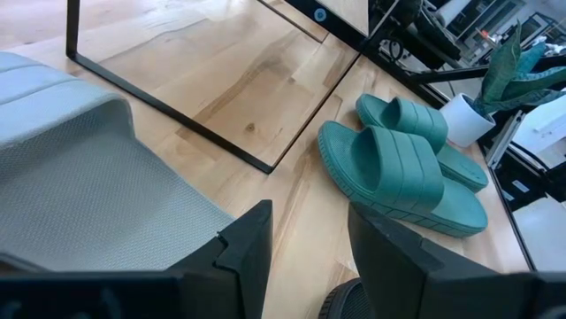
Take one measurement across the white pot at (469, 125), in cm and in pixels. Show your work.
Real size ≈ 9.2 cm
Edges: (448, 103), (477, 137)
Apparent size = √((477 - 448)² + (137 - 103)²) = 45 px
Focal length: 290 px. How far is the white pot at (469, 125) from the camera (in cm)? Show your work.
Distance = focal length · real size / apparent size = 290 · 9.2 / 45 = 59.3 cm
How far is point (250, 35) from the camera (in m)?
0.399
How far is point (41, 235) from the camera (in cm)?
14.2
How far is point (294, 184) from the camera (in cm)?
25.6
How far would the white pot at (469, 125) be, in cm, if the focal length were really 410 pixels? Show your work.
Distance = focal length · real size / apparent size = 410 · 9.2 / 45 = 83.8 cm
